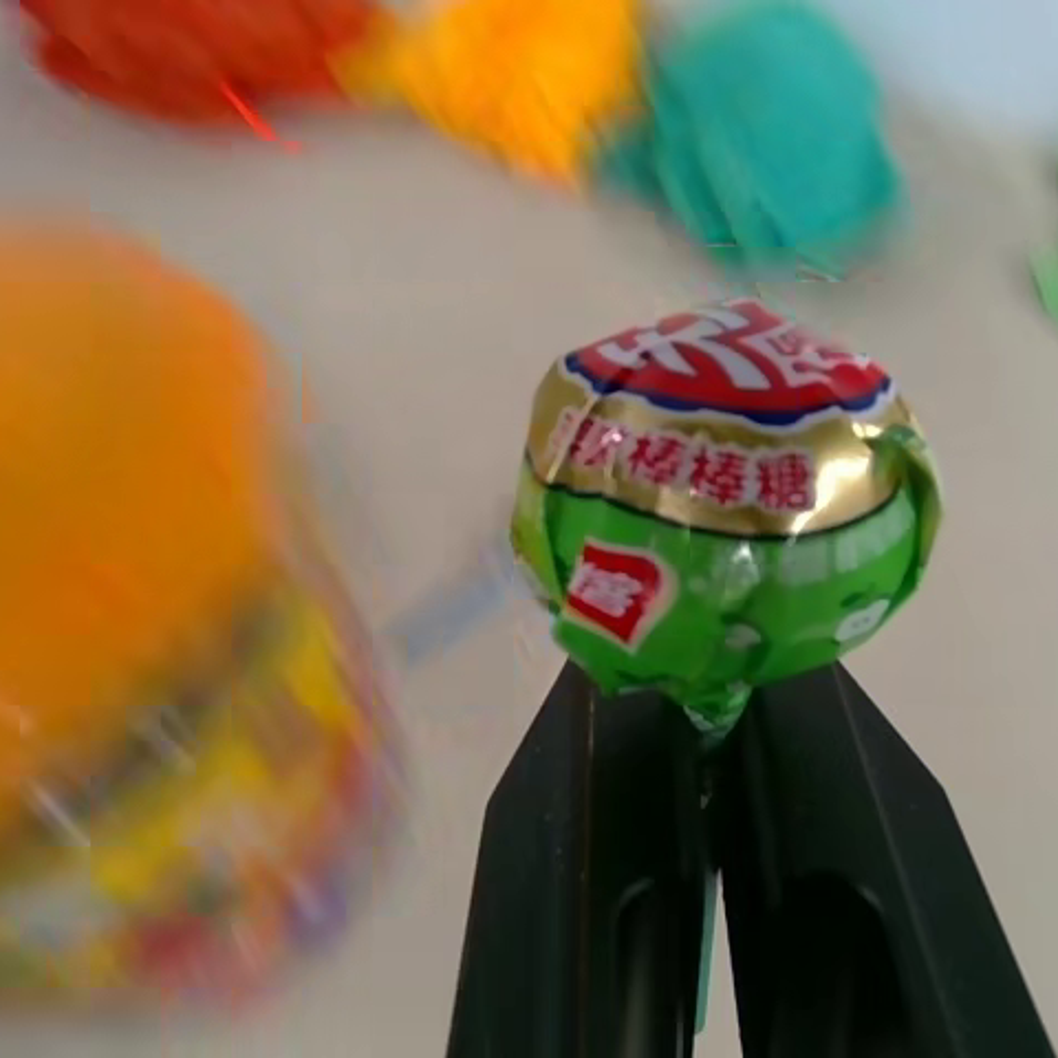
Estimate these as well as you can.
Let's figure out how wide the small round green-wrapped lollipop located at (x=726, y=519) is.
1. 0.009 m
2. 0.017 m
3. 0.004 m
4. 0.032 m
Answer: 4
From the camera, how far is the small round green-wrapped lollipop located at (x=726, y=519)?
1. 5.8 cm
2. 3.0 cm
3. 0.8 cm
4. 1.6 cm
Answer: 1
